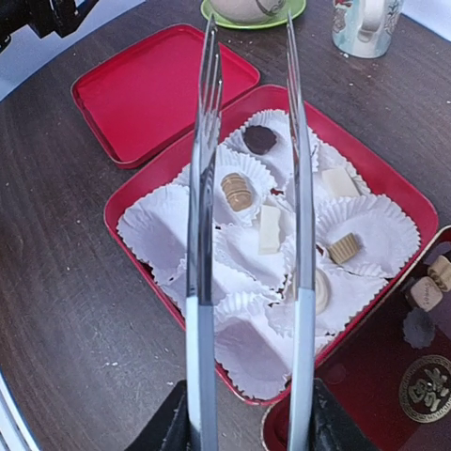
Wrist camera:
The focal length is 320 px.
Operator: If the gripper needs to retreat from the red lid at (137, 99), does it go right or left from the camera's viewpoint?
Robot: right
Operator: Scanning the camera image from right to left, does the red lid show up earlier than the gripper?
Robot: no
